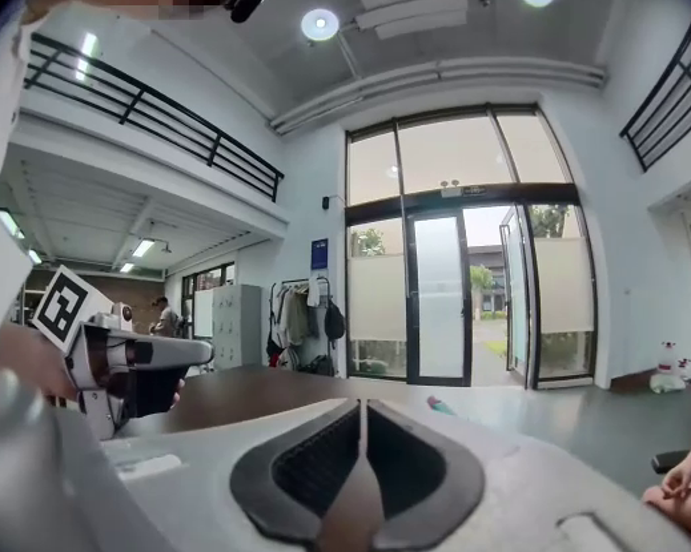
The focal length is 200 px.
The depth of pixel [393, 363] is 2.56 m.
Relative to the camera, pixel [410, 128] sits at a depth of 2.99 m.
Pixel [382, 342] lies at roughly 2.67 m from the camera.
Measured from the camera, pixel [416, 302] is 2.53 m away.
